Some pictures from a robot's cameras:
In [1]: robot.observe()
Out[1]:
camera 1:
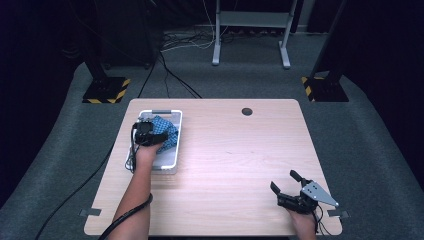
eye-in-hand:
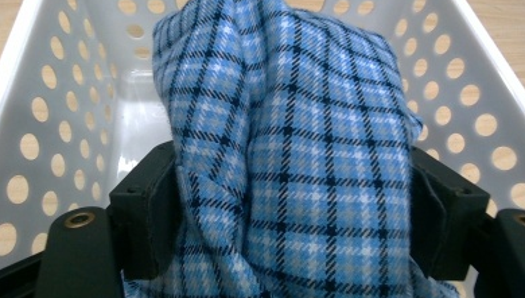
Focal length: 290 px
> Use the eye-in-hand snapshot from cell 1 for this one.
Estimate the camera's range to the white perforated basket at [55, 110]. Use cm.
10.4 cm
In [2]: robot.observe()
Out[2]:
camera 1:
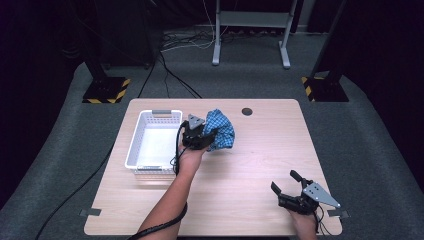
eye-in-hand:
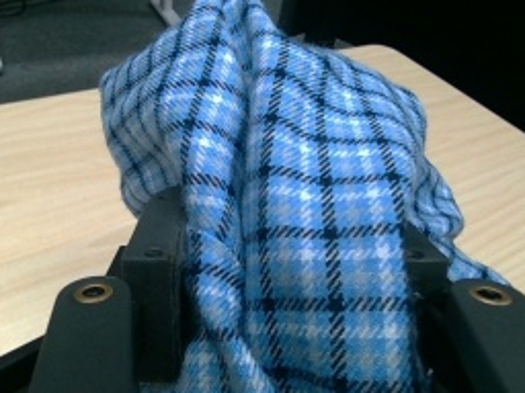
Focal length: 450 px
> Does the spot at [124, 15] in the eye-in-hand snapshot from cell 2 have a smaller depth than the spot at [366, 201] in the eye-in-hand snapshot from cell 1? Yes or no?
no
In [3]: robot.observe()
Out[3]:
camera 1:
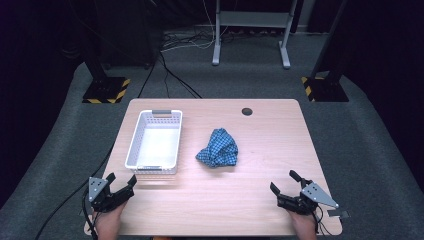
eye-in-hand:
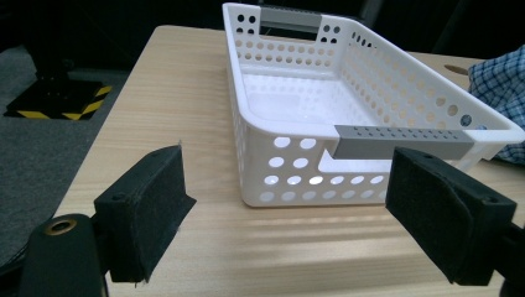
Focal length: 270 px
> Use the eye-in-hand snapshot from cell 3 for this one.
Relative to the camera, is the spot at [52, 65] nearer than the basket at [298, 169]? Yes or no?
no
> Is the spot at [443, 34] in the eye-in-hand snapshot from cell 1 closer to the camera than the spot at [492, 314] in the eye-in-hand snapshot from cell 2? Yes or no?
no
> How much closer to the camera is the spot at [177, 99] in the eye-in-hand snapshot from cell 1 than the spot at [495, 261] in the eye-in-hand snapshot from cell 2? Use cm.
24.2 cm
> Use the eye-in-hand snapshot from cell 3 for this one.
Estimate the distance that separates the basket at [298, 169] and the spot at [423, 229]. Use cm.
8.0 cm
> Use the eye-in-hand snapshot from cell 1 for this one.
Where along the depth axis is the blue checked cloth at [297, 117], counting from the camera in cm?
7.0 cm
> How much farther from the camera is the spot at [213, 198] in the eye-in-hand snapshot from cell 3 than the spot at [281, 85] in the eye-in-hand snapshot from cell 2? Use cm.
10.4 cm
